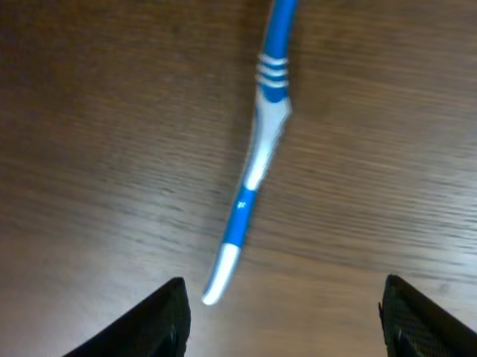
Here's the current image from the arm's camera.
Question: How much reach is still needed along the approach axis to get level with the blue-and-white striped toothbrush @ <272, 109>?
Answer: 1.5 inches forward.

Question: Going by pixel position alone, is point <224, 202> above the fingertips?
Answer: Yes.

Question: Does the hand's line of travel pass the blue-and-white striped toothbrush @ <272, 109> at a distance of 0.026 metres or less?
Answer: No

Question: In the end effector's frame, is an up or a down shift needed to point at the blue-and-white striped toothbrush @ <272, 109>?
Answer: Up.

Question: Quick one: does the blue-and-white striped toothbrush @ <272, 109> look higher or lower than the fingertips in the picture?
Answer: Higher.

